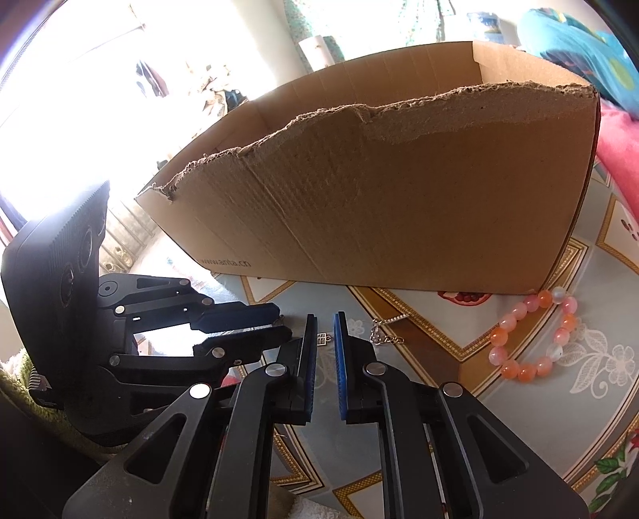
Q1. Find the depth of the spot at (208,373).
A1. I'd estimate 10.8cm.

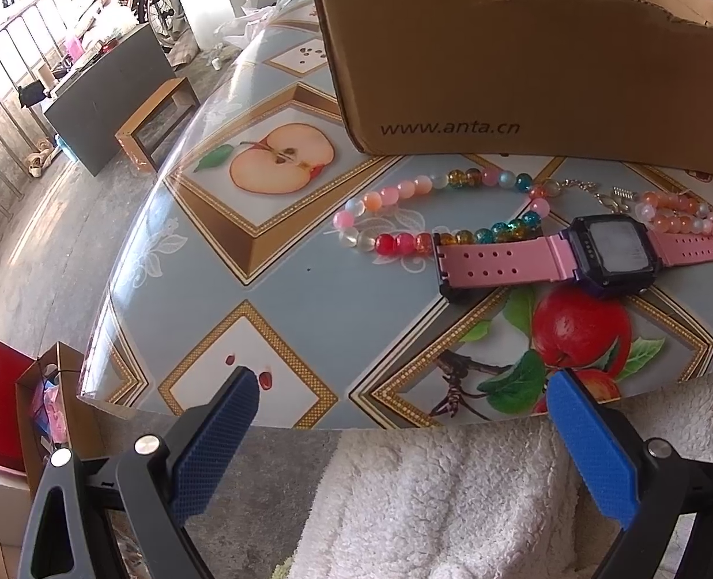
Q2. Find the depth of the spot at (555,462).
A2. I'd estimate 13.4cm.

